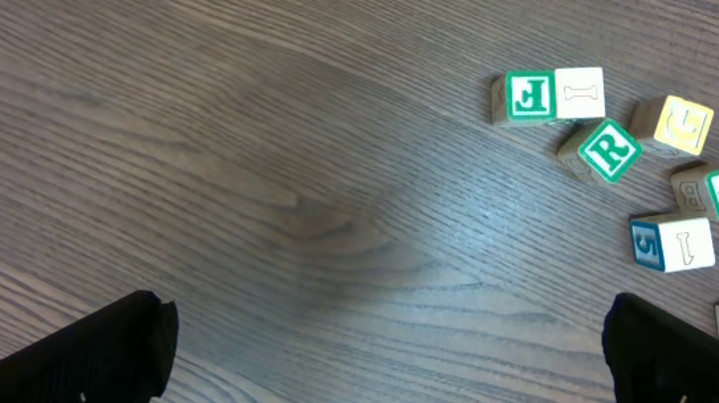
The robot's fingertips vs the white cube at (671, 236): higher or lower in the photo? Lower.
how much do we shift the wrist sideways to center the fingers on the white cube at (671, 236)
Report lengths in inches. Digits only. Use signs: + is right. 7.0
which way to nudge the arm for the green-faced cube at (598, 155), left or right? right
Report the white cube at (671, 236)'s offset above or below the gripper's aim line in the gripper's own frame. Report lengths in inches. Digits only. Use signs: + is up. -3.0
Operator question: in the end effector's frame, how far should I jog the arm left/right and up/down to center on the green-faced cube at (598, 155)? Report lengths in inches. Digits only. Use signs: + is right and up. (5.3, -1.4)
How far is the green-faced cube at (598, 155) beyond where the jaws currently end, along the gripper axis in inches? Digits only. 6.3
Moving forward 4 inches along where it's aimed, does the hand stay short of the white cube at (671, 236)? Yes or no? Yes.
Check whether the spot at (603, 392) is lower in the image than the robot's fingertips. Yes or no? Yes.
